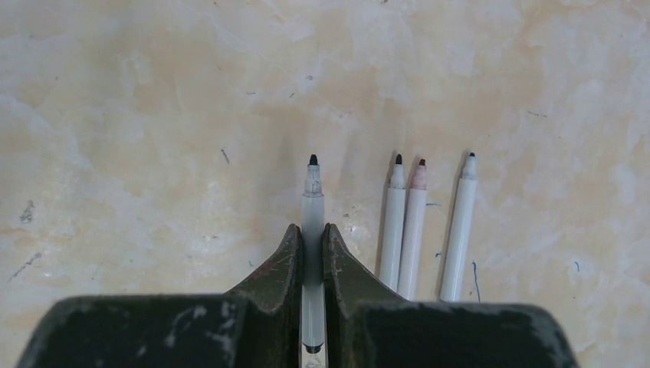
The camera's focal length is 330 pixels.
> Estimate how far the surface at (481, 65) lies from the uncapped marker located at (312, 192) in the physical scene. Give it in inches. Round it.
The distance separating the uncapped marker located at (312, 192) and the surface at (481, 65) is roughly 5 inches.
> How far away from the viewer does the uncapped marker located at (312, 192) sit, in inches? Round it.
The camera sees the uncapped marker located at (312, 192) at a depth of 6 inches.
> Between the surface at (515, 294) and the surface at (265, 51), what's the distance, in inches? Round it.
The surface at (265, 51) lies at a distance from the surface at (515, 294) of about 8 inches.
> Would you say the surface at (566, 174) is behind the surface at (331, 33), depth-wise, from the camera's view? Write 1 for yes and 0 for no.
1
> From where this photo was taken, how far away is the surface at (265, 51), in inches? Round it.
The camera sees the surface at (265, 51) at a depth of 6 inches.
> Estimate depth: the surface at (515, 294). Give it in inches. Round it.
In camera coordinates, the surface at (515, 294) has a depth of 8 inches.
